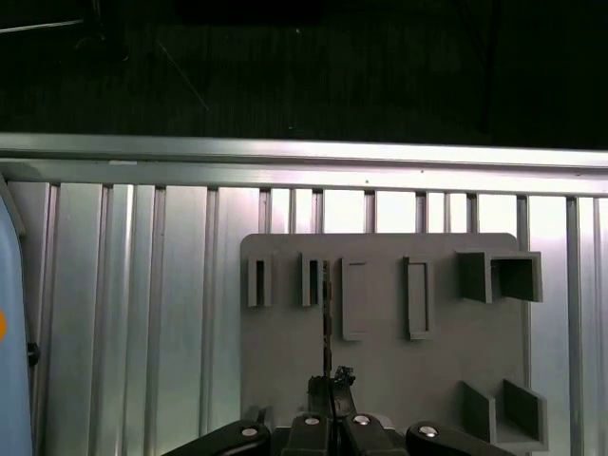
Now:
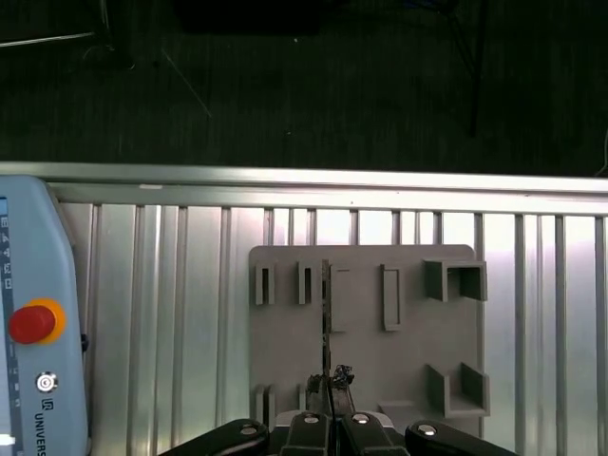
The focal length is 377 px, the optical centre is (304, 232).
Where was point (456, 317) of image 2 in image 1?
[496, 323]
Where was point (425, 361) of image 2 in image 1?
[459, 378]
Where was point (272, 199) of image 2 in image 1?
[269, 177]
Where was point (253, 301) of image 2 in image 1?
[245, 303]
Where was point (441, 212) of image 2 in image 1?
[476, 194]
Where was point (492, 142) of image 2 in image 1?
[505, 137]
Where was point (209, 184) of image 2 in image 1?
[193, 160]
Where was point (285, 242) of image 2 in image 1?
[285, 230]
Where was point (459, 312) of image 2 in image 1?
[500, 316]
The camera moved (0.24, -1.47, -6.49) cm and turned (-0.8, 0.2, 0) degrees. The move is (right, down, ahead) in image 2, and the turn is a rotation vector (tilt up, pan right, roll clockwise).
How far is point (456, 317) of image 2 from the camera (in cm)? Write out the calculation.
Same point in image 1: (496, 323)
Lens distortion: small
With the camera's turn undone = (496, 323) rotated by (0.8, -0.2, 0) degrees = (494, 317)
Shift in x = 494 - 456 = 38 px
Pixels from centre = 494 - 304 = 190 px
Depth = (focal length * move right - pixels from centre * move ahead) / shift = (377 * 0.24 - 190 * (-6.49)) / 38 = (90.48 - (-1233.1)) / 38 = 1323.58 / 38 = 34.8 cm
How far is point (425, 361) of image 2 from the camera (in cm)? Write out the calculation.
Same point in image 1: (459, 378)
Lens distortion: small
With the camera's turn undone = (459, 378) rotated by (0.8, -0.2, 0) degrees = (457, 372)
Shift in x = 457 - 425 = 32 px
Pixels from centre = 457 - 304 = 153 px
Depth = (focal length * move right - pixels from centre * move ahead) / shift = (377 * 0.24 - 153 * (-6.49)) / 32 = (90.48 - (-992.97)) / 32 = 1083.45 / 32 = 33.9 cm
